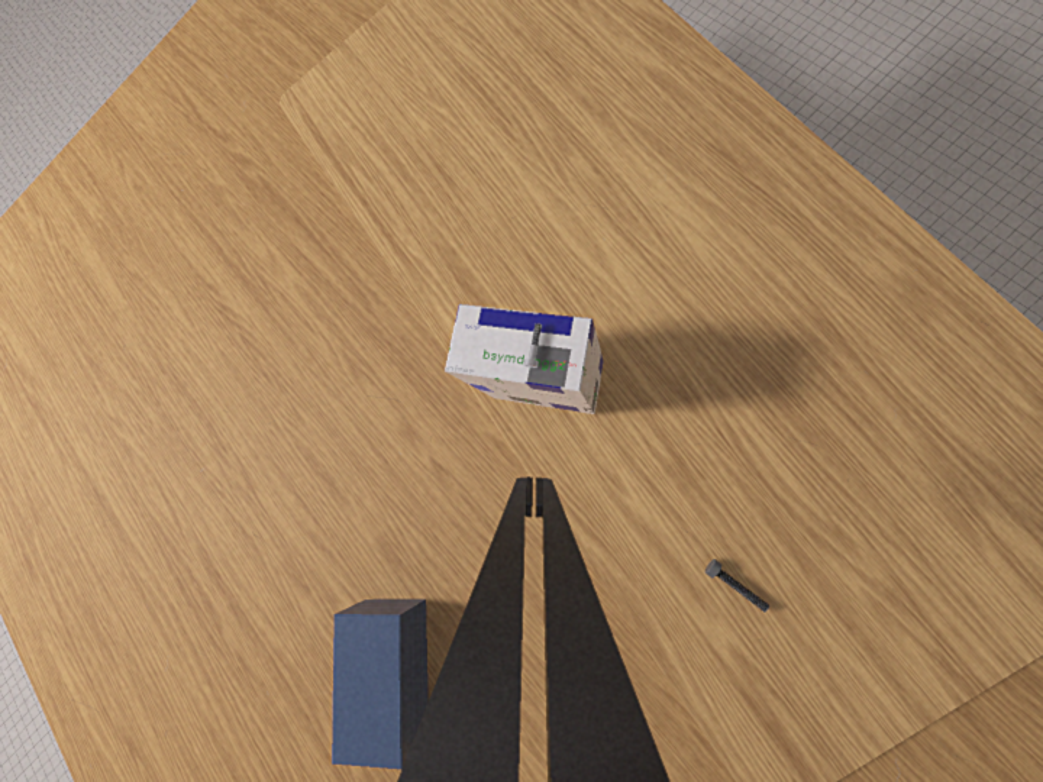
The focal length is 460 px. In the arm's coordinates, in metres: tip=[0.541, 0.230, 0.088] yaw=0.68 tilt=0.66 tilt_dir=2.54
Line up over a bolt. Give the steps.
Bolt: at (533, 348)
Going straight down, the gripper lands at: (578, 478)
Error right in the image ≈ -0.013 m
Error up in the image ≈ 0.067 m
Image right, in the arm's axes = (cos(yaw), sin(yaw)) = (cos(0.68), sin(0.68)) = (0.778, 0.629)
Image up, in the arm's axes = (-sin(yaw), cos(yaw)) = (-0.629, 0.778)
Move = error right × image right + error up × image up = -0.013 × (0.778, 0.629) + 0.067 × (-0.629, 0.778) = (-0.052, 0.044) m
Goal = tip + move = (0.541, 0.230) + (-0.052, 0.044) = (0.489, 0.274) m
Length of the move = √((-0.052)² + 0.044²) = 0.068 m
Lined up before moving (within 0.02 m)? 0.068 ≥ 0.02, so no
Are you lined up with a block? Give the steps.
Block: at (378, 681)
Going straight down, the gripper lands at: (578, 478)
Error right in the image ≈ -0.124 m
Error up in the image ≈ -0.133 m
Image right, in the arm's axes = (cos(yaw), sin(yaw)) = (cos(0.68), sin(0.68)) = (0.778, 0.629)
Image up, in the arm's axes = (-sin(yaw), cos(yaw)) = (-0.629, 0.778)
Move = error right × image right + error up × image up = -0.124 × (0.778, 0.629) + (-0.133) × (-0.629, 0.778) = (-0.013, -0.181) m
Goal = tip + move = (0.541, 0.230) + (-0.013, -0.181) = (0.528, 0.049) m
Length of the move = √((-0.013)² + (-0.181)²) = 0.181 m
Lined up (within 0.02 m)? 0.181 ≥ 0.02, so no
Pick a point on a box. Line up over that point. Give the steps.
Box: at (507, 349)
Going straight down, the gripper lands at: (578, 478)
Error right in the image ≈ -0.028 m
Error up in the image ≈ 0.069 m
Image right, in the arm's axes = (cos(yaw), sin(yaw)) = (cos(0.68), sin(0.68)) = (0.778, 0.629)
Image up, in the arm's axes = (-sin(yaw), cos(yaw)) = (-0.629, 0.778)
Move = error right × image right + error up × image up = -0.028 × (0.778, 0.629) + 0.069 × (-0.629, 0.778) = (-0.065, 0.036) m
Goal = tip + move = (0.541, 0.230) + (-0.065, 0.036) = (0.476, 0.266) m
Length of the move = √((-0.065)² + 0.036²) = 0.074 m
Lined up before moving (within 0.02 m)? 0.074 ≥ 0.02, so no
